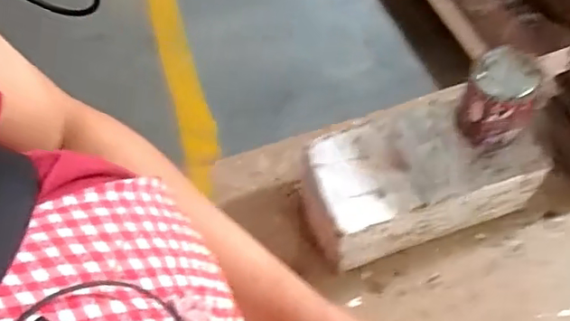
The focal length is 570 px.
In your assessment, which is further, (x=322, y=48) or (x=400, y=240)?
(x=322, y=48)

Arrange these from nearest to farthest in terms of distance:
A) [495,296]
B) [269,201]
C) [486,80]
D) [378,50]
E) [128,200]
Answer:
1. [128,200]
2. [486,80]
3. [495,296]
4. [269,201]
5. [378,50]

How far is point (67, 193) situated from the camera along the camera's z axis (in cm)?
24.4

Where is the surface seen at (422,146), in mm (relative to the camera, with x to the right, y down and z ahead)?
(135, -14, 558)

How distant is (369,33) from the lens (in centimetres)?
198.3

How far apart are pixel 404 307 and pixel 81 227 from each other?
0.419m

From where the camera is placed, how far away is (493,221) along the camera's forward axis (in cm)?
62.2

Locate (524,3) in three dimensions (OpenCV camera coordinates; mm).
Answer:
(771, -506, 1823)

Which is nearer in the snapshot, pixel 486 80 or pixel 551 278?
pixel 486 80

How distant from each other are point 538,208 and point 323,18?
1521mm

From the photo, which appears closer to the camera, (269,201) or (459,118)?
(459,118)

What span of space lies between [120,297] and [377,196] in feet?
1.159

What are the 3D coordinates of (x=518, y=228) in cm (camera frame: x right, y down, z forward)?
(25.6, 7.4, 61.8)

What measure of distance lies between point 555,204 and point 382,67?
135.8 cm

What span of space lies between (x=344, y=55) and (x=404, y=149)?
142.1cm

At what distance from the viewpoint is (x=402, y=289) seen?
0.585 meters

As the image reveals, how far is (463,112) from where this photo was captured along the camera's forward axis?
0.537 m

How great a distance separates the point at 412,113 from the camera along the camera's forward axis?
597 mm

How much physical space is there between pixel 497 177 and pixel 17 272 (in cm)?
45.5

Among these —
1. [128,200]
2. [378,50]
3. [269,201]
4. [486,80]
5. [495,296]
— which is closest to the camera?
[128,200]

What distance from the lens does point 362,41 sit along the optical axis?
1954 millimetres

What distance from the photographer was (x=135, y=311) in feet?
0.706

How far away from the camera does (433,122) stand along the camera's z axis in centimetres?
57.5
